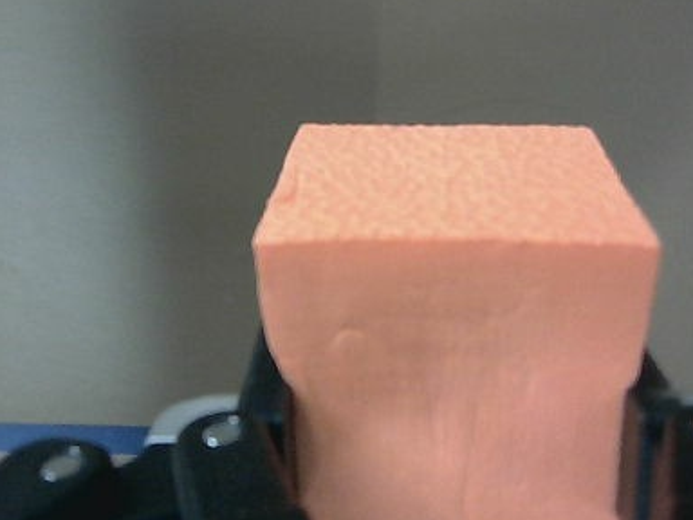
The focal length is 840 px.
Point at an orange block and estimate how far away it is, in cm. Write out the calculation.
Position in the image: (459, 275)
Endpoints: (273, 353), (641, 353)
Span in pixels = 641 - 273 = 368 px
True span ≈ 5.3 cm
Distance = focal length * true span / span in pixels = 840 * 5.3 / 368 = 12.1 cm
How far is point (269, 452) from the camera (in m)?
0.102
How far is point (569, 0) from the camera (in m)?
0.201
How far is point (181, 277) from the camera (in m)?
0.221
